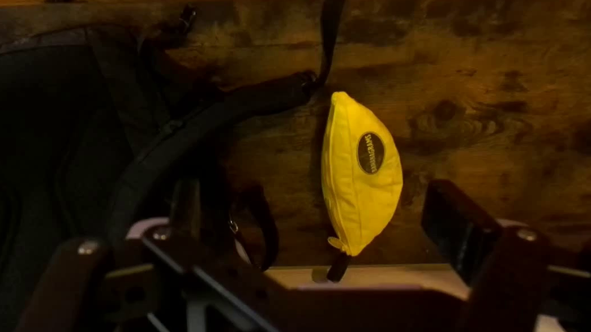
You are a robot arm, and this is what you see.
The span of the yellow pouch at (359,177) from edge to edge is 0.093 metres.
